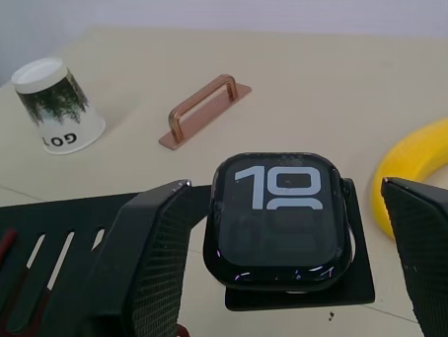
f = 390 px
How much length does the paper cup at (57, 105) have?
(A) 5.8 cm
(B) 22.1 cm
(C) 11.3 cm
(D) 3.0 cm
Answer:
C
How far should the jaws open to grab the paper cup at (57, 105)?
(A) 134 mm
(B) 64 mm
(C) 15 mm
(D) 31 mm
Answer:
B
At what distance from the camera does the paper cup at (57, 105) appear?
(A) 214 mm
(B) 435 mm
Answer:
B
